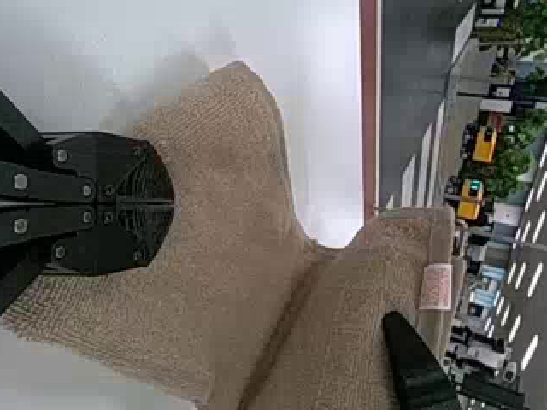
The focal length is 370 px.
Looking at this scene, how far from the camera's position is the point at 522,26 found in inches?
281.06

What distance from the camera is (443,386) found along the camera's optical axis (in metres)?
0.194

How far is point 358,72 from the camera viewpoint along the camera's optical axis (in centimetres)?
42.4

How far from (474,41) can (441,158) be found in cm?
248.5

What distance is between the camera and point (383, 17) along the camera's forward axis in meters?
2.834

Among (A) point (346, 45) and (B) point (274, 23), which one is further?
(A) point (346, 45)

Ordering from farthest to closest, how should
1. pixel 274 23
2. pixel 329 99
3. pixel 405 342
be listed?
pixel 329 99
pixel 274 23
pixel 405 342

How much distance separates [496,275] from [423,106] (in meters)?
9.096

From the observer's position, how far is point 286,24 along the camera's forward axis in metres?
0.309

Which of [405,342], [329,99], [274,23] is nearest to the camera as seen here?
[405,342]

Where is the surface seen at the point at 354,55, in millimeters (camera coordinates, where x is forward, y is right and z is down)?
(408, 92, -168)

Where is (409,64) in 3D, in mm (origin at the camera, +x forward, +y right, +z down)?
(3739, 1415, -1466)

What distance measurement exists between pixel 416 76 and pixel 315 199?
13.871ft

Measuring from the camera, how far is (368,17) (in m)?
2.586

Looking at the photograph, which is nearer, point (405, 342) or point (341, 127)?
point (405, 342)

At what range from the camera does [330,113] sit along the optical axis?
0.398 m

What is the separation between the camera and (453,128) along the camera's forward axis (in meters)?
7.349

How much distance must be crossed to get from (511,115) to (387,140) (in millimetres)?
9699

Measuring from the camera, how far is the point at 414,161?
15.967ft

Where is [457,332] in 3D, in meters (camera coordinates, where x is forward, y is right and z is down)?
(3.766, 1.940, 1.345)

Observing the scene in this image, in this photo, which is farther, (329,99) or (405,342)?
(329,99)

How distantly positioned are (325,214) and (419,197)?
18.928ft

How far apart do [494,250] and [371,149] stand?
1024.7cm
